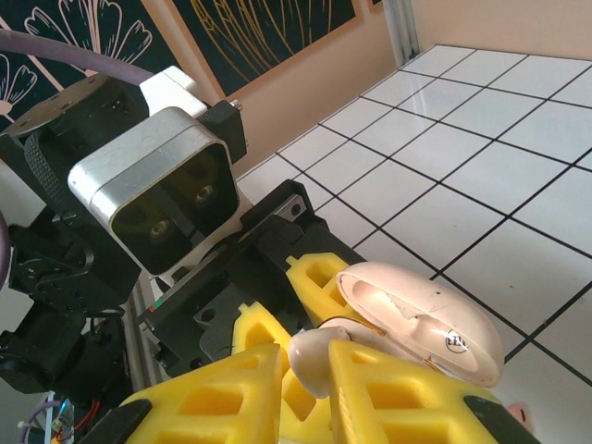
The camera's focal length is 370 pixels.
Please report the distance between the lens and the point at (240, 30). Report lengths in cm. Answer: Approx. 63 centimeters
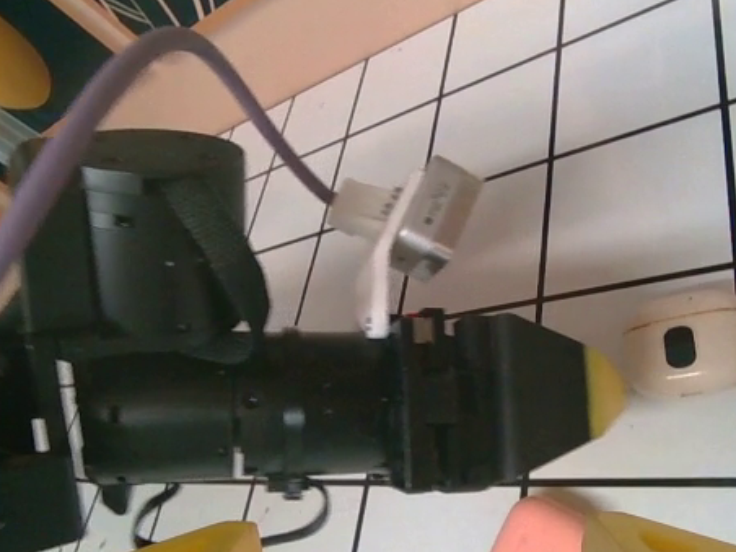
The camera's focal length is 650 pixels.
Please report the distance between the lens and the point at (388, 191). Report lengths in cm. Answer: Approx. 28 centimeters
